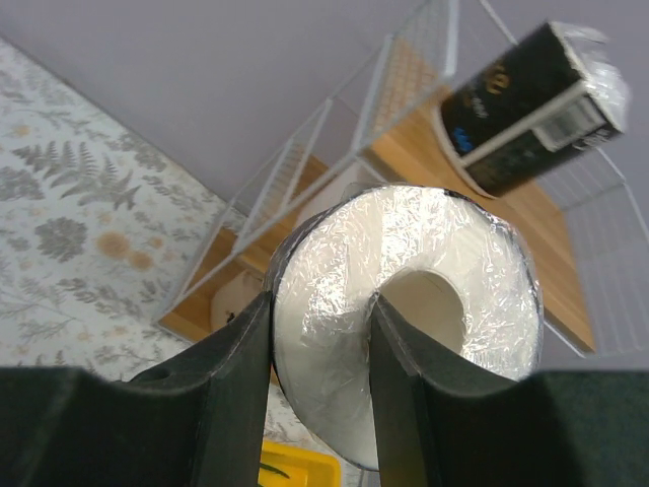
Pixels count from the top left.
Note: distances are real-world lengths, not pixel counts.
Measured point to point, pixel (x=97, y=345) and pixel (x=97, y=274) are 3.6 inches apart.
In camera coordinates, pixel (x=401, y=442) has a depth of 3.1 inches.
Measured from the camera, pixel (x=97, y=274) is 20.3 inches away.
With pixel (x=605, y=329) set to zero depth, pixel (x=97, y=345) sits at 4.5 inches.
Comparing how far pixel (x=114, y=194) and pixel (x=405, y=227) are from the camera, the farther is pixel (x=114, y=194).
Going straight from pixel (x=401, y=442) to pixel (x=405, y=227) covers 3.0 inches.
The distance from pixel (x=605, y=329) to pixel (x=114, y=194) is 24.5 inches.
The camera's distance to pixel (x=402, y=287) comes out to 5.6 inches.
